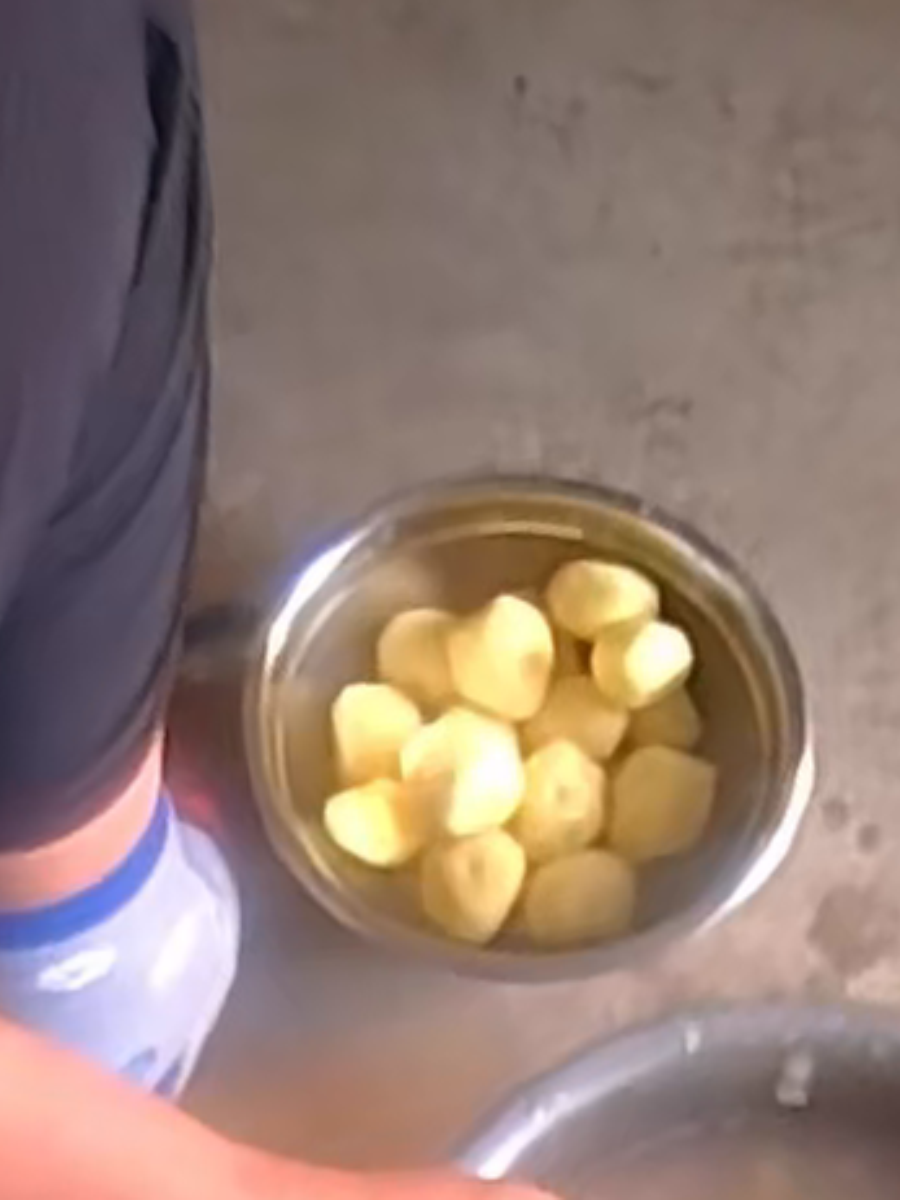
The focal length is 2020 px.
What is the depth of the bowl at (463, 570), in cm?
74.0
